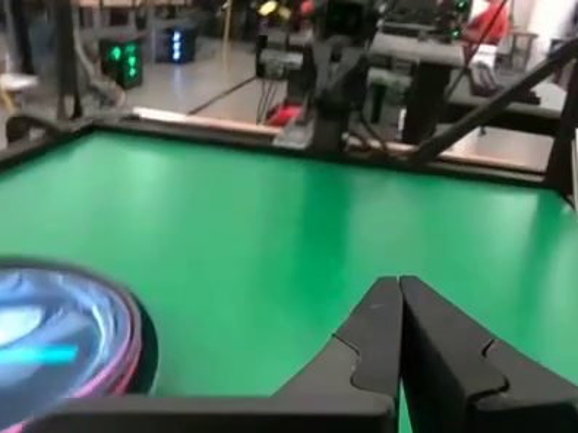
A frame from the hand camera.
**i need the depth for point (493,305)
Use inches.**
That's 15 in.

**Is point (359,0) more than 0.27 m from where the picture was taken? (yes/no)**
yes

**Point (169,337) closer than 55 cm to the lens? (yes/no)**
yes

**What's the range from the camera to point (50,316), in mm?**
I'd estimate 293 mm.

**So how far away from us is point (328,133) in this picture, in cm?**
Approximately 74 cm.

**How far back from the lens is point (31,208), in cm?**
51 cm.

